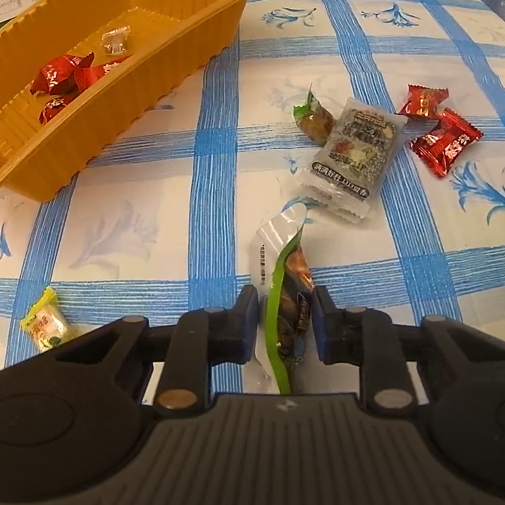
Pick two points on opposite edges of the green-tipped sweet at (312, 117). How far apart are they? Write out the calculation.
Real span ~ 2.2 cm
Edges: (299, 128), (326, 108)
Span in the image = sqrt((326 - 299)**2 + (128 - 108)**2) = 34 px
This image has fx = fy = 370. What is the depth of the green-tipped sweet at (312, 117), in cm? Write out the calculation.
Distance = focal length * real span / span in the image = 370 * 2.2 / 34 = 23.9 cm
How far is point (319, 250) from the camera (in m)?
0.20
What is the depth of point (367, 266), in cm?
19.5
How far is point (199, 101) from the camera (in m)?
0.27
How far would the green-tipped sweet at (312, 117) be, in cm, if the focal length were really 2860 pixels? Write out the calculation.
Distance = focal length * real span / span in the image = 2860 * 2.2 / 34 = 185.1 cm
